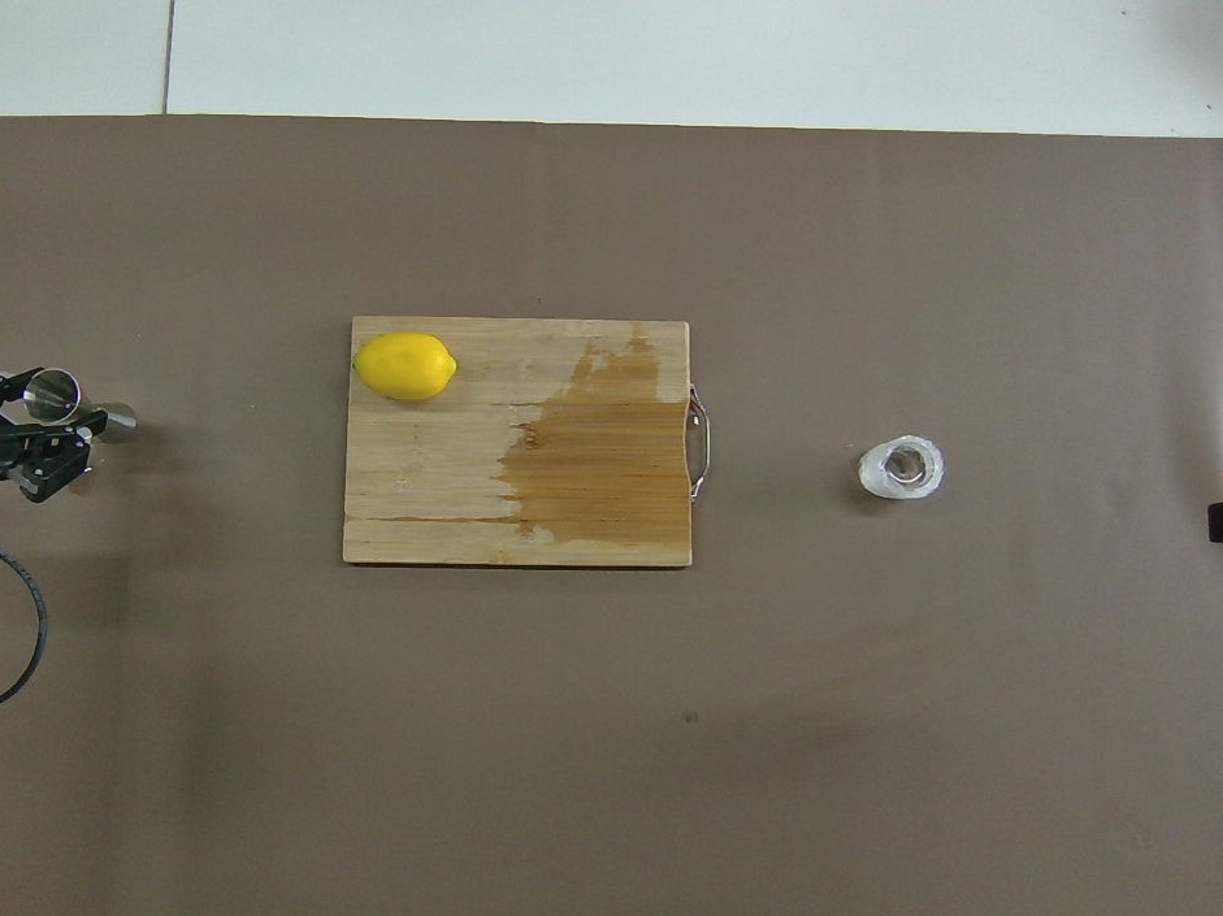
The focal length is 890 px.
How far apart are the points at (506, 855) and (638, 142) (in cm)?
72.2
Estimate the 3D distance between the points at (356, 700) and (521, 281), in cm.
44.6
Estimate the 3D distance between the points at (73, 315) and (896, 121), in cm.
87.2
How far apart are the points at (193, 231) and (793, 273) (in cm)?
61.6
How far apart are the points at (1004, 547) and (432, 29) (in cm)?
79.4
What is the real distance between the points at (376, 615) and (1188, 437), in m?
0.824
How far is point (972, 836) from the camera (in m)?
0.841
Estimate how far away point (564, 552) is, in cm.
85.3
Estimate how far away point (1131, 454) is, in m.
0.888
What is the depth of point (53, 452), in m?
0.728
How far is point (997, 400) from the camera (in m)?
0.893
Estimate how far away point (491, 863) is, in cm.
82.7
